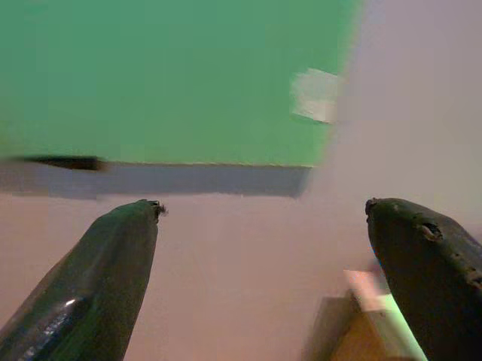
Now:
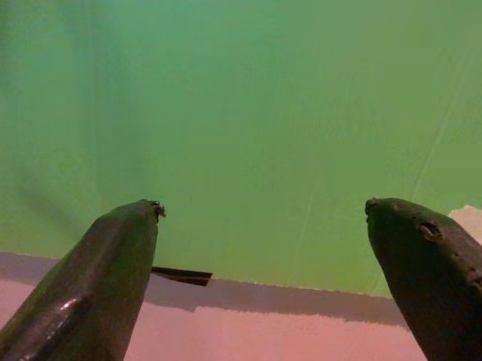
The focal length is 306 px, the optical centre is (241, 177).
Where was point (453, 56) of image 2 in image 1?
out of view
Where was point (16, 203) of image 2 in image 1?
out of view
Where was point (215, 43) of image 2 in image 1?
out of view
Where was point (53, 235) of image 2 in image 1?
out of view
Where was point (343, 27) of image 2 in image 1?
out of view
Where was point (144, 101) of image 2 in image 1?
out of view
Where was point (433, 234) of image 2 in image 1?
on the gripper
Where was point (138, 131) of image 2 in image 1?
out of view
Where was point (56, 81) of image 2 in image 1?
out of view
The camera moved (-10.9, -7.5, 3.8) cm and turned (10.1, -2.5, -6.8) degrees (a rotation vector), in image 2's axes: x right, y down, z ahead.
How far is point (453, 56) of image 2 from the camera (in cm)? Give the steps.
In image 1: out of view, so can't triangulate
Estimated depth ≈ 20.7 cm
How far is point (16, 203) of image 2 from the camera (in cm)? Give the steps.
In image 1: out of view, so can't triangulate
Estimated depth ≈ 24.3 cm
